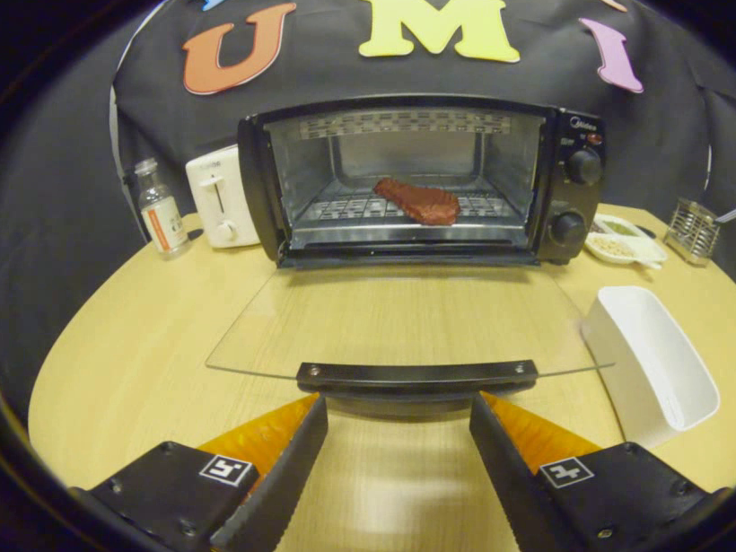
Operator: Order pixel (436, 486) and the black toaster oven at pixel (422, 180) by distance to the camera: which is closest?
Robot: Pixel (436, 486).
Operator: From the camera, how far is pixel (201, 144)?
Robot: 60.0 cm.
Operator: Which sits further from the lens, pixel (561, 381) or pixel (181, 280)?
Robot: Pixel (181, 280).
